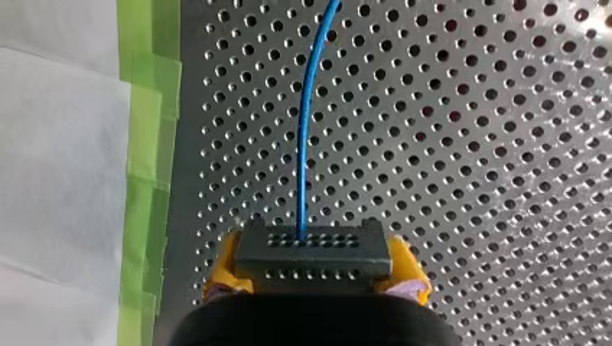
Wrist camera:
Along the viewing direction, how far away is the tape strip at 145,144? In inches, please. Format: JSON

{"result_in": 14.7}

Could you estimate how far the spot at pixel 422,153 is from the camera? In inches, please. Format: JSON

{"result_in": 13.3}

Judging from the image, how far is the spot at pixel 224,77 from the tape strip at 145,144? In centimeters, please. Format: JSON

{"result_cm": 9.6}

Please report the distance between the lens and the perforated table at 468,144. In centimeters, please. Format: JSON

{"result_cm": 33.4}

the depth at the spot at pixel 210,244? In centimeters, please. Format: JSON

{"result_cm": 40.8}

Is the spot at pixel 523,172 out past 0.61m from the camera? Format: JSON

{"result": false}

